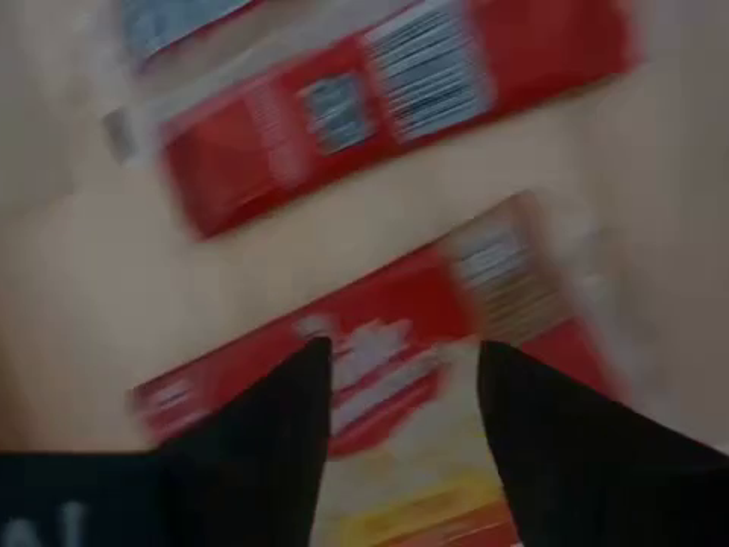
**Along the viewing direction, how far away is the spot at pixel x=278, y=142? In m, please.**
0.164 metres

**How far back from the lens is the spot at pixel x=12, y=50? In m, please.**
0.190 metres

**I need to know which of the spot at pixel x=281, y=442 and the spot at pixel x=166, y=371 is farther from the camera.**
The spot at pixel x=166, y=371

**Can you tell how far the spot at pixel x=463, y=175 is from the camera? In m, please.**
0.161 metres

**Looking at this photo, what's the depth of the spot at pixel x=163, y=63? In m, please.**
0.178 metres

**Tell me the distance from the viewpoint to the spot at pixel x=348, y=328. In m, please.**
0.158 metres

**Give the 3D distance separating the spot at pixel x=278, y=142 and the spot at pixel x=163, y=63. In m, please.**
0.056 metres

